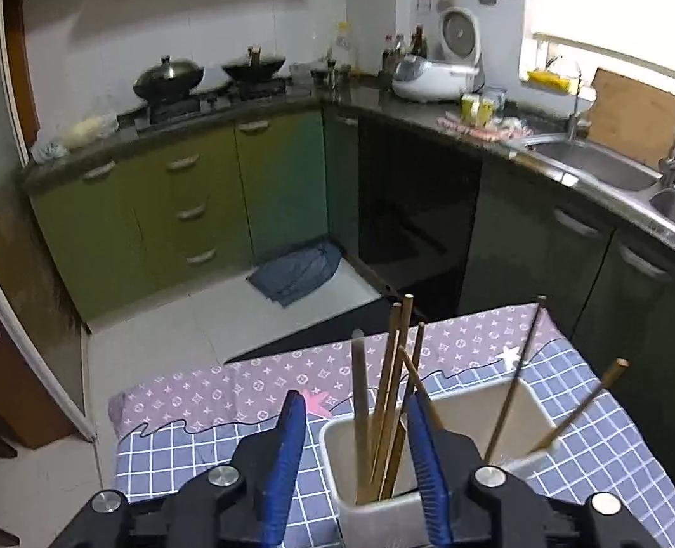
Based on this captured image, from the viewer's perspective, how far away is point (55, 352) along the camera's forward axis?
109.3 centimetres

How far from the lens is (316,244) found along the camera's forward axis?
2010 millimetres

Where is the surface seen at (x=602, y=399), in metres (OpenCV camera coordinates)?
(0.330, 0.150, 0.387)

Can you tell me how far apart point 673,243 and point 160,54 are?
82.74 inches

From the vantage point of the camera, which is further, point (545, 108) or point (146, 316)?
point (146, 316)

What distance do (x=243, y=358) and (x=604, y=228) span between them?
4.174 feet

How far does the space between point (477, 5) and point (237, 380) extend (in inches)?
66.52

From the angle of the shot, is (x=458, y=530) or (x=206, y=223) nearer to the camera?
(x=458, y=530)

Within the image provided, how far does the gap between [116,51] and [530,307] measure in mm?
1994

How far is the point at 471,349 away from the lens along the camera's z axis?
1.564 feet

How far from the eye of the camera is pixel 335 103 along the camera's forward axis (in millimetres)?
1485

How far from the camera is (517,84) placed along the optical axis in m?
1.31

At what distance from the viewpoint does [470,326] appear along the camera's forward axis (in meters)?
0.51

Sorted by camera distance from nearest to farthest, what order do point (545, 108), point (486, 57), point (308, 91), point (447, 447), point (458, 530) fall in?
point (458, 530) < point (447, 447) < point (545, 108) < point (486, 57) < point (308, 91)

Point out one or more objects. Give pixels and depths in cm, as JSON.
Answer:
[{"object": "white utensil holder", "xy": [390, 517], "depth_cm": 19.3}]

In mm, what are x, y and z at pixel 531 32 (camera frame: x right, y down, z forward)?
(738, -975, 1183)

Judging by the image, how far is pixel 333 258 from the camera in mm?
1938

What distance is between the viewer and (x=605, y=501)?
0.06 m
